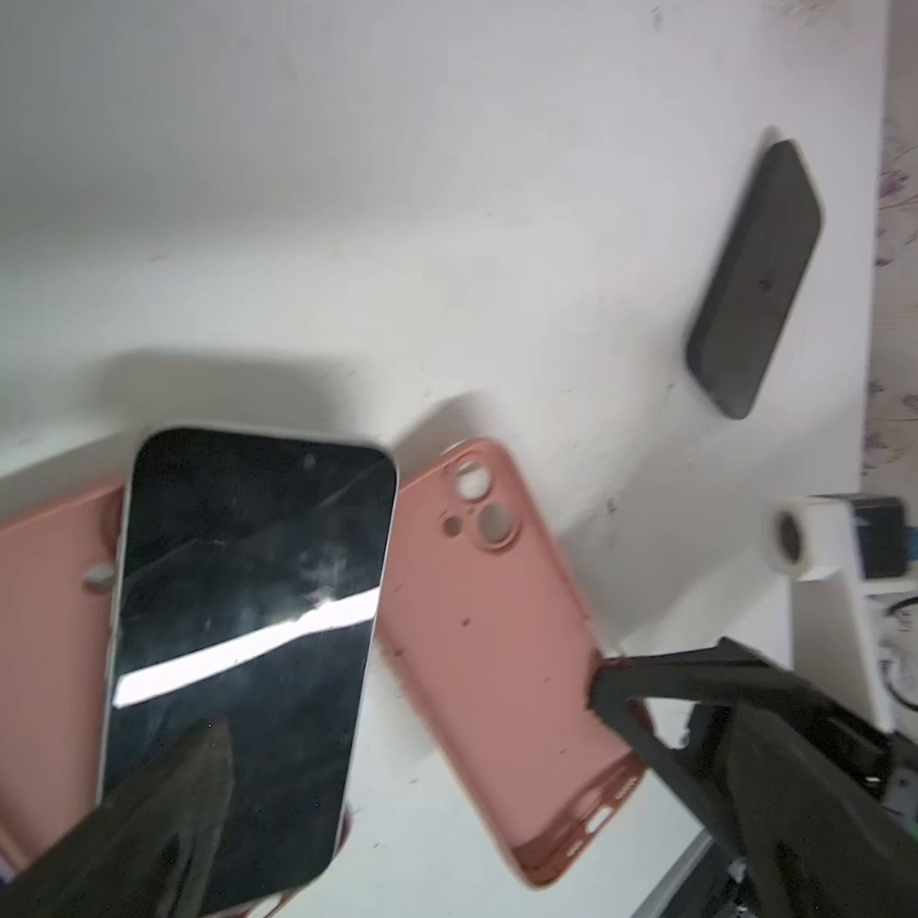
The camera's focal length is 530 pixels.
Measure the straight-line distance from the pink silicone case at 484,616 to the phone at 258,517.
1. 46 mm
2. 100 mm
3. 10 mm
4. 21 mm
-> 2.
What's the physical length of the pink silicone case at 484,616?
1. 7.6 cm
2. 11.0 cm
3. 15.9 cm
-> 3.
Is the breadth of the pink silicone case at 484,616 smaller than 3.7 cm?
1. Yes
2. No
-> 2.
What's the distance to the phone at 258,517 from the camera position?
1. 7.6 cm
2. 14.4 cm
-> 2.
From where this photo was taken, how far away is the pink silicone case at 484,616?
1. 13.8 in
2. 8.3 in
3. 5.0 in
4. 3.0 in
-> 2.
